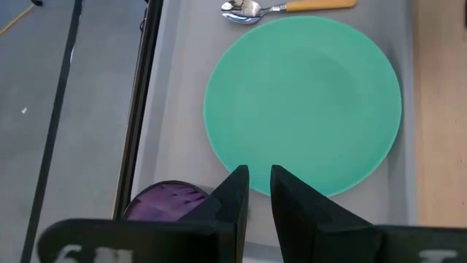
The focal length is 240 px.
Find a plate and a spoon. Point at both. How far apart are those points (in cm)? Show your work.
Plate: at (303, 107), depth: about 32.2 cm
Spoon: at (245, 15), depth: about 36.0 cm
Difference across the image: about 16.4 cm
Depth difference = 36.0 - 32.2 = 3.8 cm
Distance = sqrt(difference across the image^2 + depth difference^2) = sqrt(16.4^2 + 3.8^2) = 16.8 cm
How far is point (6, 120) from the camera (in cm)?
164.7
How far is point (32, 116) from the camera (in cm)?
160.0
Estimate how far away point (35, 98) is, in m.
1.621
